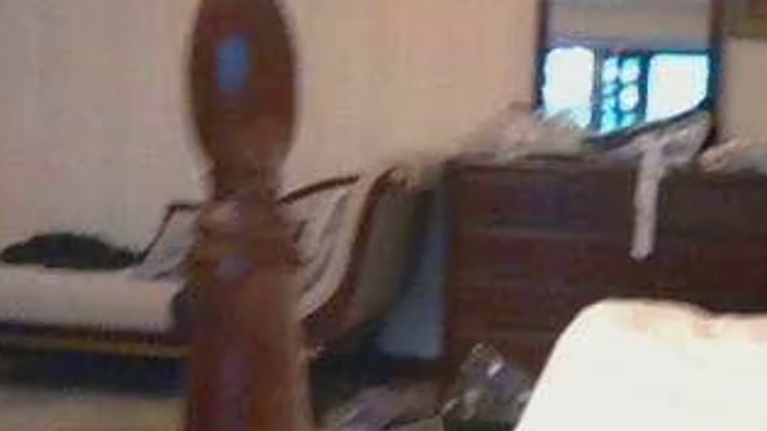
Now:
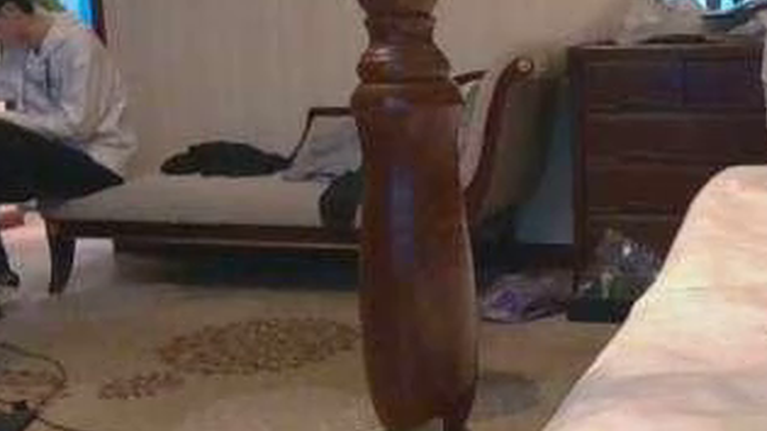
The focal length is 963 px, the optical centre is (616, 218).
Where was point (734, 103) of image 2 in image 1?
[610, 224]
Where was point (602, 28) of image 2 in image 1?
[481, 141]
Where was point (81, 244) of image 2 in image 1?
out of view
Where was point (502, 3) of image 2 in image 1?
[382, 108]
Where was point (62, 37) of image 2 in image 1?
out of view
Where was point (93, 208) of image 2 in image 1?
out of view
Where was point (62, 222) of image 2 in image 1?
out of view
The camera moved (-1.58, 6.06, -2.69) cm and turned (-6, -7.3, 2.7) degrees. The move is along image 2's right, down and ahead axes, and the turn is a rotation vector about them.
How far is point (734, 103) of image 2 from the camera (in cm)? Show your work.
Match in image 1: (610, 224)
Lens distortion: small
Corrected for the turn = (610, 224) rotated by (6, 7.3, -2.7) degrees = (732, 120)
Disparity in y = 120 - 103 = 17 px
Pixels from centre = 120 - 218 = -98 px
Depth = (focal length · move down - pixels from centre · move ahead) / disparity = (963 · 6.06 - (-98) · (-2.69)) / 17 = (5835.78 - 263.62) / 17 = 5572.16 / 17 = 327.8 cm
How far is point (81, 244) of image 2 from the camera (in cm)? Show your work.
Match in image 1: out of view, so can't triangulate
Depth by eye ≈ 416.7 cm
